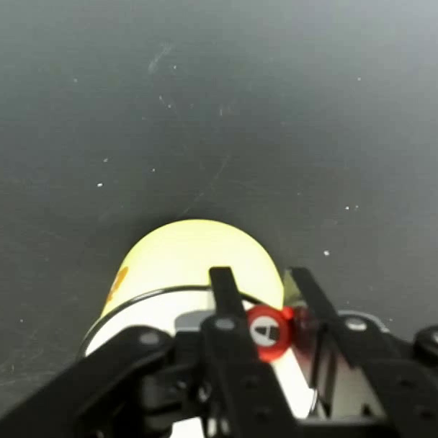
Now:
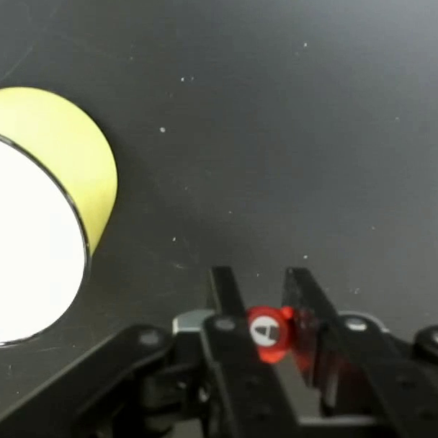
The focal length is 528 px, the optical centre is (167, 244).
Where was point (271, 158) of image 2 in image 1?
[430, 266]
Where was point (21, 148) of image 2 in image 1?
hidden
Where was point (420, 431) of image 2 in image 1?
on the gripper
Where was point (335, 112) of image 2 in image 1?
out of view
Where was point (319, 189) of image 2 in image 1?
out of view
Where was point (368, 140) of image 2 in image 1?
out of view
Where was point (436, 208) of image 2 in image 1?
out of view
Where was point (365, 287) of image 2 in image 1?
out of view
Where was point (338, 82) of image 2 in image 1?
out of view
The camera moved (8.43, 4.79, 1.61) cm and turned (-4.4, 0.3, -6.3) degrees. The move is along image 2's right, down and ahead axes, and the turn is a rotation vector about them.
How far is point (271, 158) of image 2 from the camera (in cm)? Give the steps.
Same point in image 1: (430, 266)
Lens distortion: small
With the camera's turn undone = (430, 266) rotated by (4.4, -0.3, 6.3) degrees = (424, 254)
Shift in x = 424 - 271 = 153 px
Pixels from centre = 424 - 167 = 257 px
Depth = (focal length * move right - pixels from centre * move ahead) / shift = (528 * 8.43 - 257 * 1.61) / 153 = (4451.04 - 413.77) / 153 = 4037.27 / 153 = 26.4 cm
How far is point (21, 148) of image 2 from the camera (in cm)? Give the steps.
Same point in image 1: hidden, so can't triangulate
Depth ≈ 18.0 cm
